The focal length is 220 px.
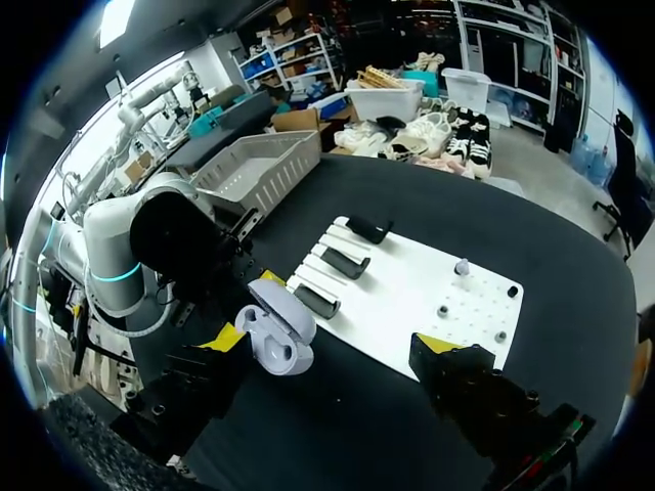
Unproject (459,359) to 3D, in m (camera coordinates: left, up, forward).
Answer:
(-0.049, -0.039, 0.065)

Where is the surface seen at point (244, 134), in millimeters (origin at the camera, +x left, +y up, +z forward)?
(550, 766, 1114)

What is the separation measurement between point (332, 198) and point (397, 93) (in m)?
0.89

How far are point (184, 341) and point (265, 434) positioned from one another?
223mm

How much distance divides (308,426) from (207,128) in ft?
7.04

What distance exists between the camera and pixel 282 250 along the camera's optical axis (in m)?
0.35

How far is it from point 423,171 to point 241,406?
19.54 inches

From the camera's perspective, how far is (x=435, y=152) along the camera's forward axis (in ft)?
2.37

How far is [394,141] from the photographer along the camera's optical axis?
671mm

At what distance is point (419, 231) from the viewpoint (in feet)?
0.97

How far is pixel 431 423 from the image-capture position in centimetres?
15.8

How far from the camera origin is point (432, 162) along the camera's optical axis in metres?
0.64

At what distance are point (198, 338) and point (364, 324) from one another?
278 mm

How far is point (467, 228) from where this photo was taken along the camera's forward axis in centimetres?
27.5

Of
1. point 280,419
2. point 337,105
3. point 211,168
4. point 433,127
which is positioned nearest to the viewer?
point 280,419

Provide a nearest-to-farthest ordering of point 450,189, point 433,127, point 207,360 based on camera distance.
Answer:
1. point 207,360
2. point 450,189
3. point 433,127

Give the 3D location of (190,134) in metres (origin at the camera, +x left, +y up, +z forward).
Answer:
(1.370, 1.190, 1.515)

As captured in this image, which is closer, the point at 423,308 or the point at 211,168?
the point at 423,308

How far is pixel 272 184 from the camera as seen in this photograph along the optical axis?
39.2 centimetres

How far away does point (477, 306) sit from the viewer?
0.676 ft

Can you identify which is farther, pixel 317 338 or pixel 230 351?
pixel 317 338

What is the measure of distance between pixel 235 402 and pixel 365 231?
0.30m
